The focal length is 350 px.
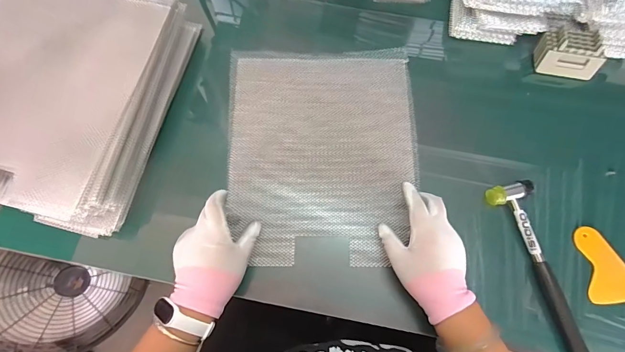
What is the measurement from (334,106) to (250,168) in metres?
0.160

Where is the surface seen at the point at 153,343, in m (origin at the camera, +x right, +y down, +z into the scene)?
(-0.176, 0.185, 0.390)

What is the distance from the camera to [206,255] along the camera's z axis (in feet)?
1.388

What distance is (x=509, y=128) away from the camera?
918mm

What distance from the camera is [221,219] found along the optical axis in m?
0.435

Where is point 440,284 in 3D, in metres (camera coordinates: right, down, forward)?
(0.152, 0.128, 0.417)

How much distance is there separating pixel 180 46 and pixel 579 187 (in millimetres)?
838

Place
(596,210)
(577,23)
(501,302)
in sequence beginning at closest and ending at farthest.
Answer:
(577,23), (596,210), (501,302)

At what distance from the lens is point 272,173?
19.93 inches

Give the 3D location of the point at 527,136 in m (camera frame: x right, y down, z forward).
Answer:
(0.538, -0.100, 0.880)

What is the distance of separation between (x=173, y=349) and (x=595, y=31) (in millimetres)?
734

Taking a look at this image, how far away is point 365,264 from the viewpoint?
0.481m

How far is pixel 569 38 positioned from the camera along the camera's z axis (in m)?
0.533

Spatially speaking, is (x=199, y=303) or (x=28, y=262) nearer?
(x=199, y=303)

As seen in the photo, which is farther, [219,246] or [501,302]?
[501,302]

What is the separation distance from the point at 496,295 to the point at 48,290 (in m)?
1.154

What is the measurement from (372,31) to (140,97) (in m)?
0.442

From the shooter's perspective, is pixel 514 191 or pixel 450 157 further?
pixel 450 157

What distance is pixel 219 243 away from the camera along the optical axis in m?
0.429

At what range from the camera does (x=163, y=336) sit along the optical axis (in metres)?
0.394

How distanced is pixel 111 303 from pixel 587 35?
4.013ft

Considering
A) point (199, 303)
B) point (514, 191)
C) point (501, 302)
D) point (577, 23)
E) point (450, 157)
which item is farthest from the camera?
point (450, 157)

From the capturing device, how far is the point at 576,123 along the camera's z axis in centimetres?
77.4
